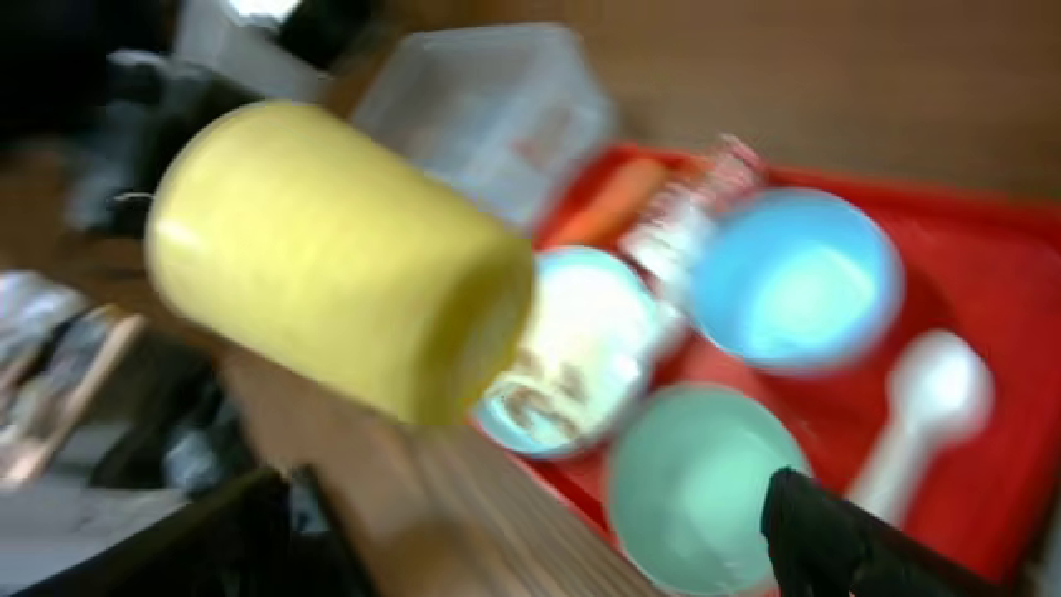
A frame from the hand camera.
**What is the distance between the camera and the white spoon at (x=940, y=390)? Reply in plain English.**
The white spoon at (x=940, y=390) sits 29.1 cm from the camera.

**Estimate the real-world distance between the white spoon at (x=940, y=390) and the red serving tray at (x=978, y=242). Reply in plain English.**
A straight line from the white spoon at (x=940, y=390) to the red serving tray at (x=978, y=242) would be 9.9 cm long.

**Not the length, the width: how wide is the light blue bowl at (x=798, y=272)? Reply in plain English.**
The physical width of the light blue bowl at (x=798, y=272) comes out to 11.8 cm.

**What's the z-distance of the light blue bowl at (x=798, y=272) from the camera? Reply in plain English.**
In this image, the depth of the light blue bowl at (x=798, y=272) is roughly 37.4 cm.

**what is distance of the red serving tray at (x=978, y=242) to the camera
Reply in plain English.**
From the lens, the red serving tray at (x=978, y=242) is about 31.9 cm away.

